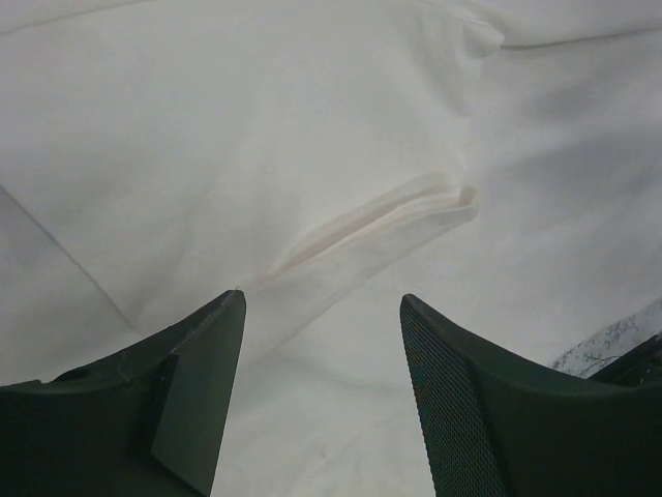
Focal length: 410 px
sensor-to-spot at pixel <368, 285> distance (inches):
9.3
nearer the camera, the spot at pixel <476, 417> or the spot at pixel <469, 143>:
spot at pixel <476, 417>
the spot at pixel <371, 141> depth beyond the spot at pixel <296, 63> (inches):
1.1
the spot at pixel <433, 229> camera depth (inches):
9.8
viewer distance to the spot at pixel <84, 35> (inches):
5.8
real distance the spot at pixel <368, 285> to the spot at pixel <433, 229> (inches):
2.2
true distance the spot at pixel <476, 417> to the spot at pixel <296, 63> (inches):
6.5
